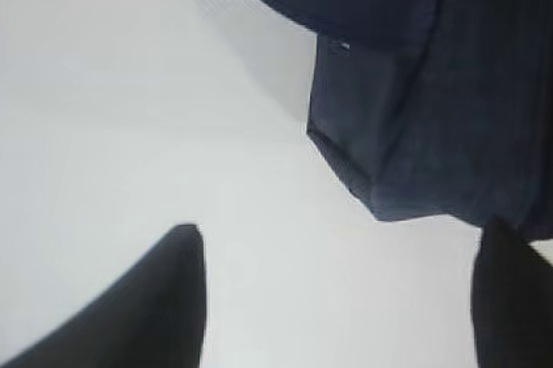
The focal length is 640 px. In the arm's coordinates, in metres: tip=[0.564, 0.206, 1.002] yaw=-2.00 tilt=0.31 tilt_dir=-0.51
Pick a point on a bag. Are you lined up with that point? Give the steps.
Bag: pixel (526, 28)
Where the gripper would land: (321, 126)
Offset right in the picture ≈ 0.054 m
Offset up in the picture ≈ 0.048 m
Picture right, in the arm's axes = (cos(yaw), sin(yaw)) = (cos(-2.00), sin(-2.00)) = (-0.416, -0.909)
Picture up, in the arm's axes = (-sin(yaw), cos(yaw)) = (0.909, -0.416)
Move = offset right * picture right + offset up * picture up = 0.054 * (-0.416, -0.909) + 0.048 * (0.909, -0.416) = (0.021, -0.069) m
Target = tip + move = (0.564, 0.206) + (0.021, -0.069) = (0.585, 0.137) m
Length of the move = sqrt(0.021^2 + (-0.069)^2) = 0.072 m
Lined up (within 0.02 m)? 0.072 >= 0.02, so no
